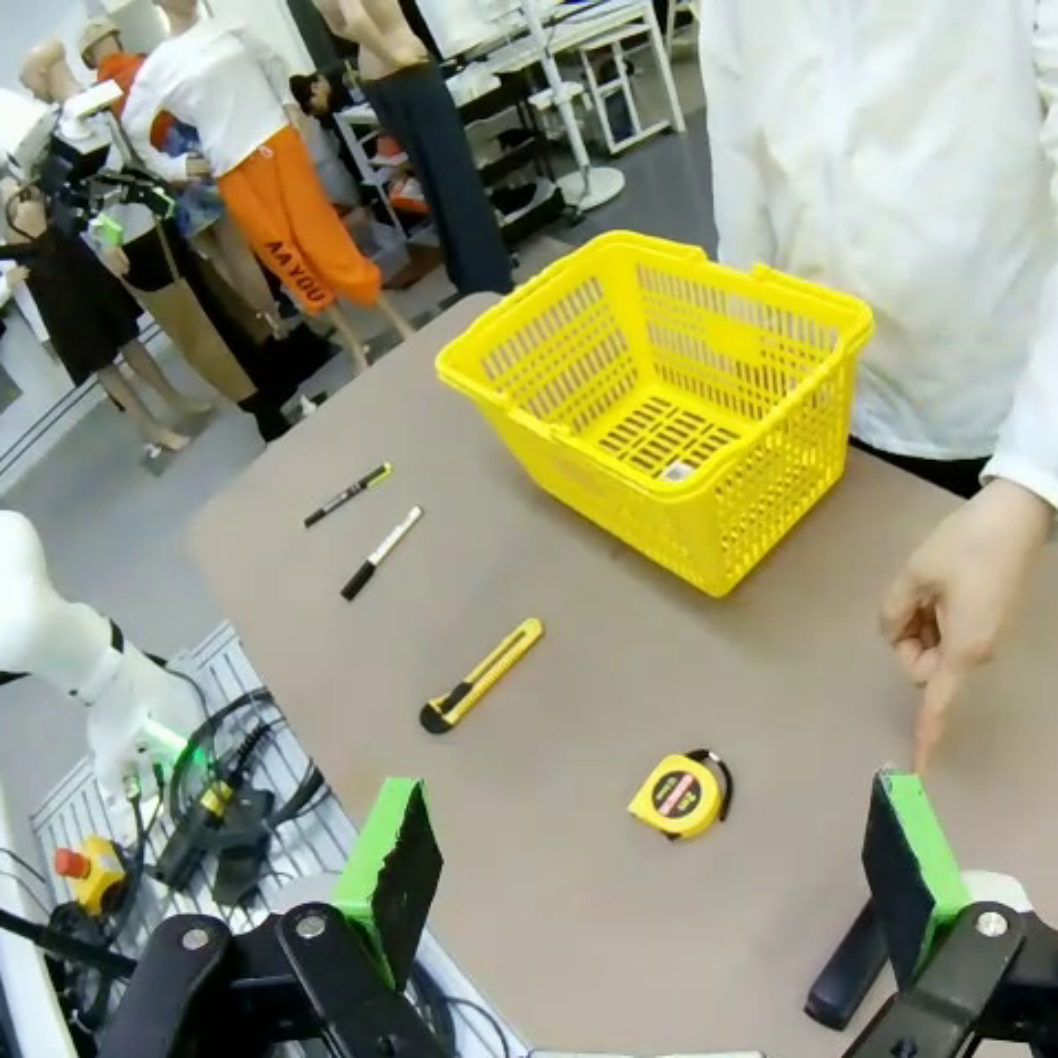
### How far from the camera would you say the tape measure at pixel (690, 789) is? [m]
0.589

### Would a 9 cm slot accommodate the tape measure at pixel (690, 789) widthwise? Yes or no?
yes

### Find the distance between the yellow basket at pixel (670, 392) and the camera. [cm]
90.1

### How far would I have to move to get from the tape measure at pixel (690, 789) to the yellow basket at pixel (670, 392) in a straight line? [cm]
47.6

